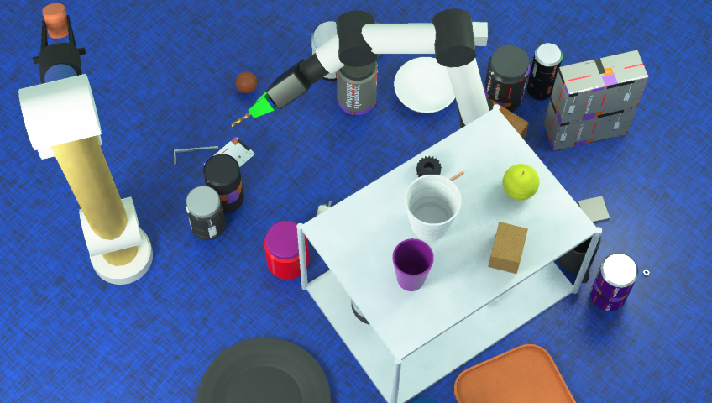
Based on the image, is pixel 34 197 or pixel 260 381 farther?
pixel 34 197

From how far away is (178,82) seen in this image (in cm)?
268.9

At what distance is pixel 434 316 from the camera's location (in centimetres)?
219.0

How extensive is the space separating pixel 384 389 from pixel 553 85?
0.690 meters

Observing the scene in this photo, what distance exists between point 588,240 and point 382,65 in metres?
0.548

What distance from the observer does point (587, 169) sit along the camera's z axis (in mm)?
2609

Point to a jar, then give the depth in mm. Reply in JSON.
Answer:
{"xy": [357, 88], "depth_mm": 2560}

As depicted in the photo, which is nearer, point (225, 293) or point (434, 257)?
point (434, 257)

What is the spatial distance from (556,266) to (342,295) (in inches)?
15.64

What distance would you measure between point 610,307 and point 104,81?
1.074m

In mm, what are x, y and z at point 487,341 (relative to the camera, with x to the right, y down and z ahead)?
(236, 251, 2445)

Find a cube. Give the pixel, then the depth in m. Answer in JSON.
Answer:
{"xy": [480, 33], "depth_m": 2.701}

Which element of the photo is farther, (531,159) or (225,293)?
(225,293)

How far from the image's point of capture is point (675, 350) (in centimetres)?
244.9

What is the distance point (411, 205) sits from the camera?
2233mm

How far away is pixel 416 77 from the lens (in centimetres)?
268.9

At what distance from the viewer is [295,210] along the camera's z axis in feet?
8.424

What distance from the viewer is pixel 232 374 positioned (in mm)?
2418

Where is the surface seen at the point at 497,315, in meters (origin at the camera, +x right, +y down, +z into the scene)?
(0.257, 0.206, 2.467)
